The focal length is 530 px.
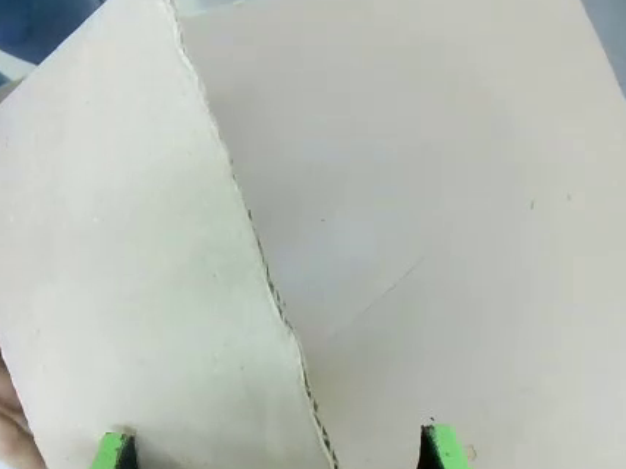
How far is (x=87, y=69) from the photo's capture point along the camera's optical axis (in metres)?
0.13

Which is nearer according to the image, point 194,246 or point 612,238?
point 194,246

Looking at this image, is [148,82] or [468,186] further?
[468,186]

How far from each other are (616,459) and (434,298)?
8.01 inches

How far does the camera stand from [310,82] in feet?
1.03

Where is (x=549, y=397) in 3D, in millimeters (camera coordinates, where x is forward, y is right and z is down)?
(322, 162, 105)

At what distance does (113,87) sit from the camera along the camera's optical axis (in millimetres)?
124

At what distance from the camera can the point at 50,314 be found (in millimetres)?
141

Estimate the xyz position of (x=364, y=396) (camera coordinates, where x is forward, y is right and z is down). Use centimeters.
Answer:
(29.9, 3.1, 9.4)

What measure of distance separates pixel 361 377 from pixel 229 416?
18.9 centimetres

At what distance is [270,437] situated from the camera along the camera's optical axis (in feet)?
0.39

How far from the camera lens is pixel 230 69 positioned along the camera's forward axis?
306 millimetres

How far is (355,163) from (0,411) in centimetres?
23.1

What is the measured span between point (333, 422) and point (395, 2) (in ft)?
0.89

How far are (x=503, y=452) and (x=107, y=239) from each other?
291 mm

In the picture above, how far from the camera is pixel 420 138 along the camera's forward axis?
1.060 feet

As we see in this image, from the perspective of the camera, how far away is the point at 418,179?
12.58 inches

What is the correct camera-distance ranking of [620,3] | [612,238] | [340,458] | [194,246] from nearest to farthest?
[194,246] → [340,458] → [612,238] → [620,3]

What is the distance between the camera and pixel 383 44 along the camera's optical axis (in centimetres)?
32.6

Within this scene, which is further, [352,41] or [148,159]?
[352,41]

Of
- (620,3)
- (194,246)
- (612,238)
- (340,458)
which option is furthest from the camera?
(620,3)

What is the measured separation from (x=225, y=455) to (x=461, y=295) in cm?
22.5

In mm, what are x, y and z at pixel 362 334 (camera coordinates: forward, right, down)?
(303, 29, 58)
